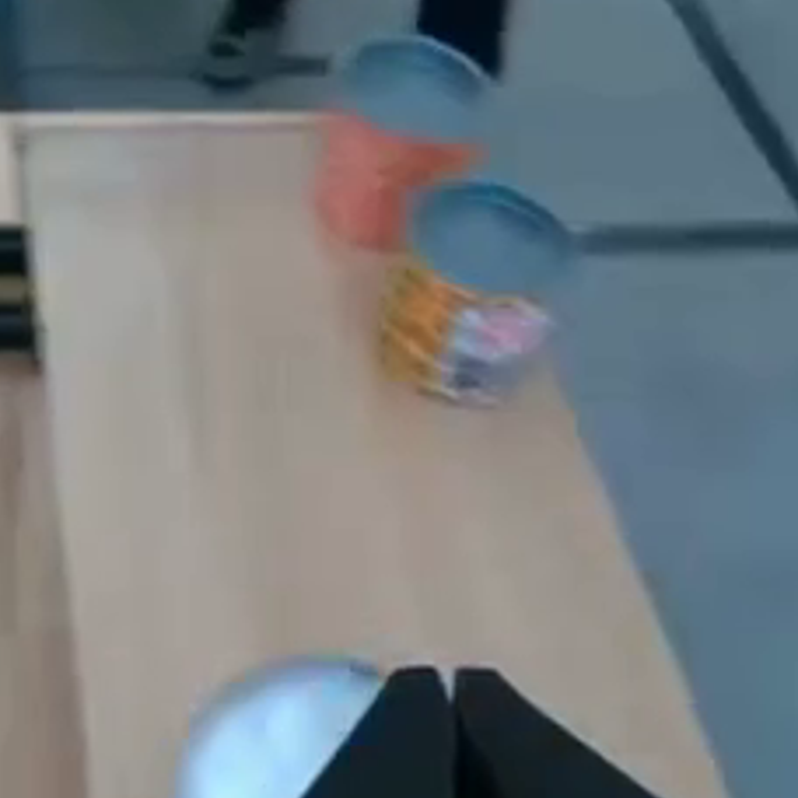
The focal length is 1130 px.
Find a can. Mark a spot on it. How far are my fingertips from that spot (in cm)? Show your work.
Where the fingertips would meet: at (432, 733), depth ≈ 10.9 cm
Can: at (411, 82), depth ≈ 44.1 cm
Forward = object depth − fingertip depth = 44.1 − 10.9 = 33.2 cm
Right of the fingertips ≈ 2.4 cm
Down from the fingertips ≈ -19.9 cm
Distance = √(forward² + right² + down²) = √(33.2² + 2.4² + (-19.9)²) = 38.8 cm
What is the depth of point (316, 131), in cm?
50.4
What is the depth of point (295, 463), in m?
0.402
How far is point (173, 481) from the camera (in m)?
0.390
